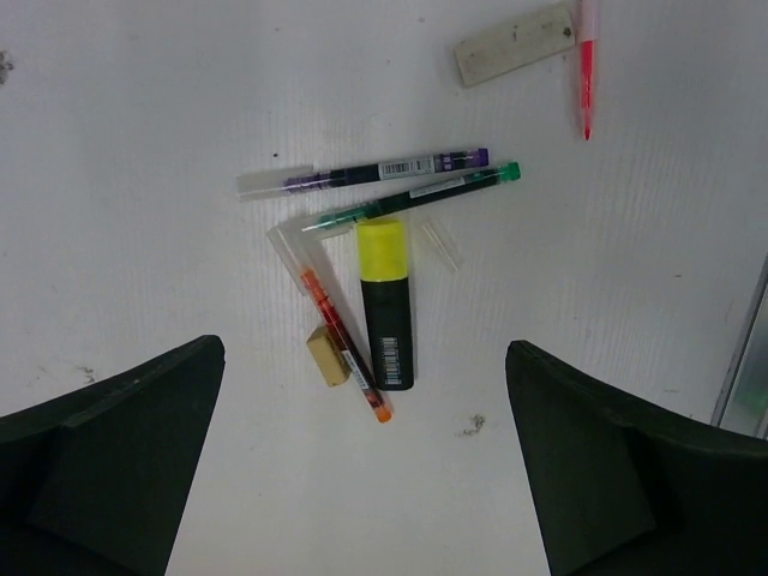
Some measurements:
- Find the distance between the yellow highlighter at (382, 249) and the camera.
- 26 centimeters
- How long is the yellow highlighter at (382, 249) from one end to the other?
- 10 centimeters
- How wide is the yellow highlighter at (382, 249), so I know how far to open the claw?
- 3 centimeters
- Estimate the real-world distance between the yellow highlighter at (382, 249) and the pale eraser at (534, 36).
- 13 centimeters
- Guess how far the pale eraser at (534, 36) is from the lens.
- 22 centimeters
